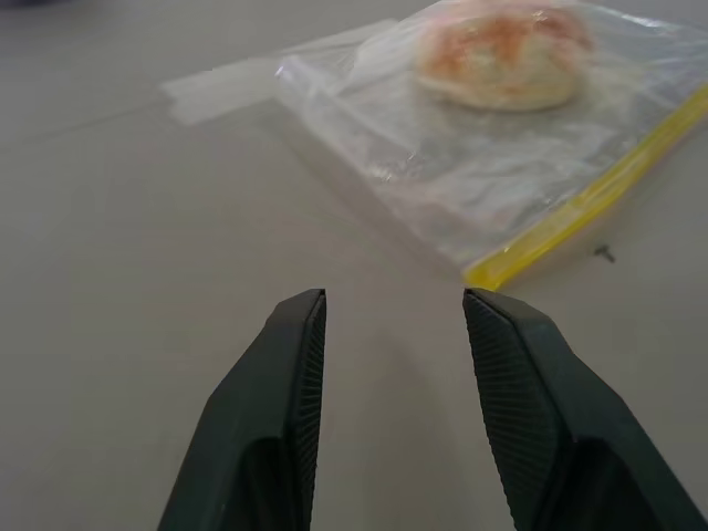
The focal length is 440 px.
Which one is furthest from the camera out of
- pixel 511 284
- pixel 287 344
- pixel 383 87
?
pixel 383 87

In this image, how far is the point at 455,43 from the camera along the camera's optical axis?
0.814 feet

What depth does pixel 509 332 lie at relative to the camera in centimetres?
7.6

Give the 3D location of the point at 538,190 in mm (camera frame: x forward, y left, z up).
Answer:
(179, -76, 32)

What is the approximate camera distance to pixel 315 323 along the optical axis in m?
0.083

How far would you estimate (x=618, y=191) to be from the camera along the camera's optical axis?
0.182 meters

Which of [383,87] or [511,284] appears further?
[383,87]

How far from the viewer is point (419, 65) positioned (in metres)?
0.244

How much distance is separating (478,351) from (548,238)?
0.293 ft

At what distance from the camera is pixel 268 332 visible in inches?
2.98

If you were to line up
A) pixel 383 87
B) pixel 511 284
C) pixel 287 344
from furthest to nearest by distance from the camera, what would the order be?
pixel 383 87 → pixel 511 284 → pixel 287 344

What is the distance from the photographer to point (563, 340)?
70 mm

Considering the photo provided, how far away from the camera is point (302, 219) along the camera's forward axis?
7.08 inches

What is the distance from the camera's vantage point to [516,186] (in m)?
0.182

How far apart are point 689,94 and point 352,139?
181 millimetres

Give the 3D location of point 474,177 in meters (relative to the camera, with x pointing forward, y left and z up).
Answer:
(0.189, -0.052, 0.040)

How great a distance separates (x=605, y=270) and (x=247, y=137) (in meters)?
0.171

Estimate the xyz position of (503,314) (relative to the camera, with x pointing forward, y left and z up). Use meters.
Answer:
(0.080, -0.027, -0.008)

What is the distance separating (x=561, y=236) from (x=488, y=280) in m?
0.037

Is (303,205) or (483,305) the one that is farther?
(303,205)

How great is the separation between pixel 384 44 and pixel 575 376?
252mm

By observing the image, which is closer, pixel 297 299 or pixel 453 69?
pixel 297 299

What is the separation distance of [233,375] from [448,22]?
26.7 centimetres
